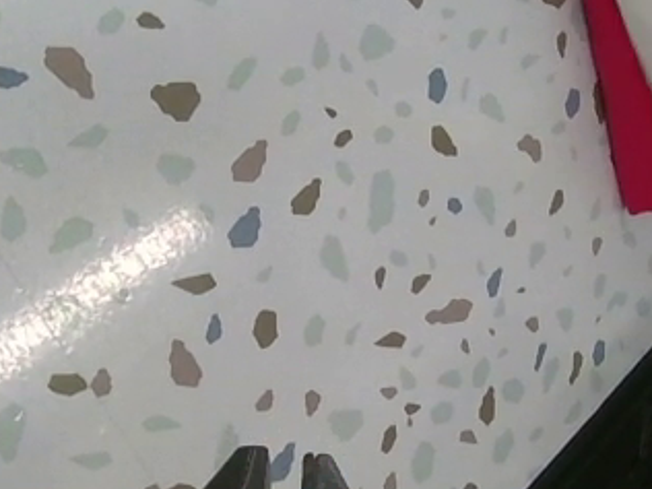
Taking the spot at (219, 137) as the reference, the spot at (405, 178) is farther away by 57 millimetres.
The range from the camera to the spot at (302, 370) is 346 millimetres.
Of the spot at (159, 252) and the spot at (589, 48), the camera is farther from the spot at (589, 48).
